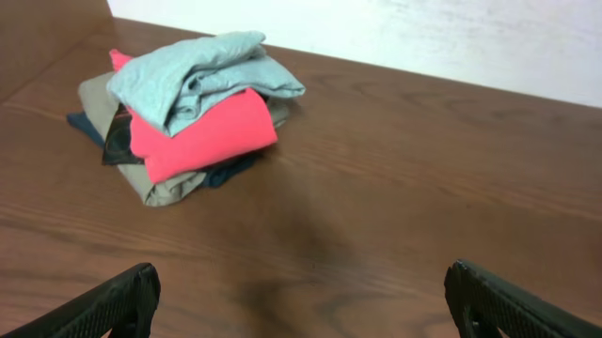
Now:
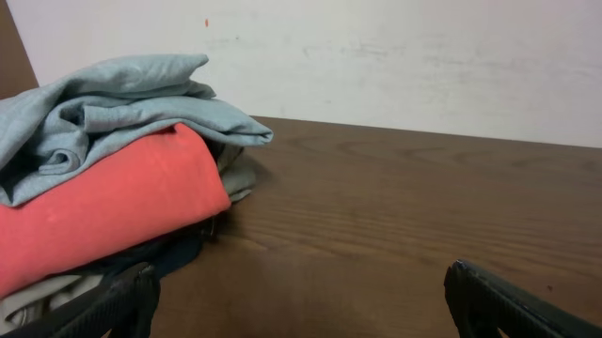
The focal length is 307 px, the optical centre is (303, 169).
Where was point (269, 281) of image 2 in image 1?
[295, 183]
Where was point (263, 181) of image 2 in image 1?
[294, 113]
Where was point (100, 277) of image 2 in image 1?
[204, 174]
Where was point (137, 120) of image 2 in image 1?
[226, 87]
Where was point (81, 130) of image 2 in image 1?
[197, 94]
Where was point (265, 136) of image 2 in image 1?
[300, 90]
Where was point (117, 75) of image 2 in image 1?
[214, 58]
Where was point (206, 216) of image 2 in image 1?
[263, 146]
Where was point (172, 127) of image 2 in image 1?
[244, 90]
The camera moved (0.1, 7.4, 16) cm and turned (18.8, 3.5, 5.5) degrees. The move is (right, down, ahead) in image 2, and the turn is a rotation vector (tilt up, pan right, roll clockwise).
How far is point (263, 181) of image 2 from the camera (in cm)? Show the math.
Match in image 1: (294, 113)
Lens distortion: small
Without the rotation = (294, 113) rotated by (-18.8, -3.5, -5.5) degrees = (275, 217)
Parallax in y = 217 - 181 = 36 px
Pixels from centre = 217 - 169 = 48 px
Depth = (focal length × move down - pixels from centre × move ahead) / parallax = (307 × 7.4 - 48 × 16) / 36 = (2271.8 - 768) / 36 = 1503.8 / 36 = 41.8 cm
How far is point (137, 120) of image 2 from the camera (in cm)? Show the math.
Match in image 1: (226, 87)
Lens distortion: small
Without the rotation = (226, 87) rotated by (-18.8, -3.5, -5.5) degrees = (205, 198)
Parallax in y = 198 - 120 = 78 px
Pixels from centre = 198 - 169 = 29 px
Depth = (focal length × move down - pixels from centre × move ahead) / parallax = (307 × 7.4 - 29 × 16) / 78 = (2271.8 - 464) / 78 = 1807.8 / 78 = 23.2 cm
